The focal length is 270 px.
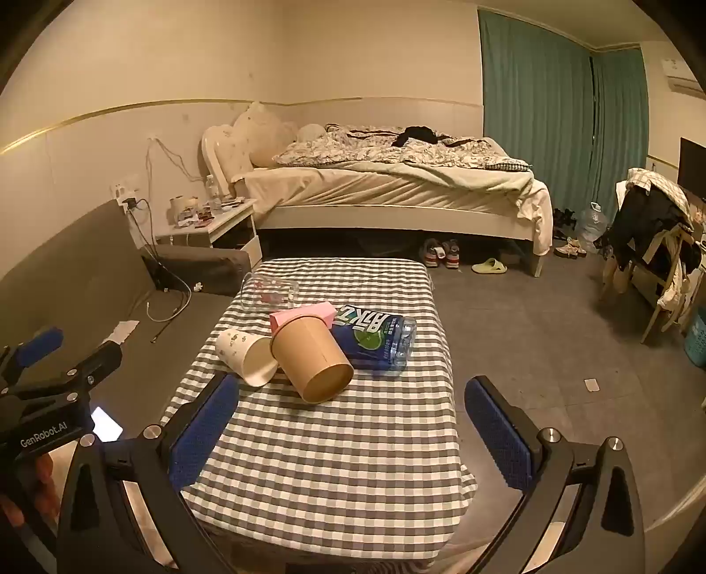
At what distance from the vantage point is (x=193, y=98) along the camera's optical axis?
1.126 m

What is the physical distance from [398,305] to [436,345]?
11.7 cm

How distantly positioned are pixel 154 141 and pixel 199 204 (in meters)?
0.512

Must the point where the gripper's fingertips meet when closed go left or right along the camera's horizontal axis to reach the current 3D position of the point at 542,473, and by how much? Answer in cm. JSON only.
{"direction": "right", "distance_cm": 5.1}

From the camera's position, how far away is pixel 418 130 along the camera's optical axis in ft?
6.211

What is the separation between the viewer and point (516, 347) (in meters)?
1.050

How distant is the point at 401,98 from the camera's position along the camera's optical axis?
7.360 feet

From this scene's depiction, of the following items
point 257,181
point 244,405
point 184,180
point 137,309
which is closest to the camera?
point 244,405

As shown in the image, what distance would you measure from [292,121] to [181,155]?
1684 millimetres

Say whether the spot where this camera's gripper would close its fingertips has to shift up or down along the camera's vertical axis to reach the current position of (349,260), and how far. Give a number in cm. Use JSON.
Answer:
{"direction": "up", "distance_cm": 12.3}

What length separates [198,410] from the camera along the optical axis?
0.250ft

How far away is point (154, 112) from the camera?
88.5 cm

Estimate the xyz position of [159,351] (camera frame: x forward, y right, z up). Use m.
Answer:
(0.684, -0.604, -0.171)

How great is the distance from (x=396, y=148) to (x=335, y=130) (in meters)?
0.622

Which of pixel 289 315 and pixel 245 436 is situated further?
pixel 289 315

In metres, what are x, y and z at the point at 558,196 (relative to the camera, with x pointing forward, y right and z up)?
(2.446, 2.513, 1.218)

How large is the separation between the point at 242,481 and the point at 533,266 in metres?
1.874

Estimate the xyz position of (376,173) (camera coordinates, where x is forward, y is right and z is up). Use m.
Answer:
(1.380, 0.133, 0.674)

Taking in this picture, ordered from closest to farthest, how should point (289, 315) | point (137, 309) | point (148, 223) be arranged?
point (289, 315) → point (137, 309) → point (148, 223)

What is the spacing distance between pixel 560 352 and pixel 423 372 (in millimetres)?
1078

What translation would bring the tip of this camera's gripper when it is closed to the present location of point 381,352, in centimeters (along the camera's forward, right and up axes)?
(22.6, 3.8, -3.8)

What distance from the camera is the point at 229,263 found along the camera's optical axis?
0.884 m

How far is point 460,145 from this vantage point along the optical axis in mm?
1802

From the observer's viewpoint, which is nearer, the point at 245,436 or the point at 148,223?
the point at 245,436

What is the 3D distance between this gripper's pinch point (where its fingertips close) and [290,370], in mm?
216

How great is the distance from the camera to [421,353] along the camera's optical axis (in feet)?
1.299

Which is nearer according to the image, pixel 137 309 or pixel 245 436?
pixel 245 436
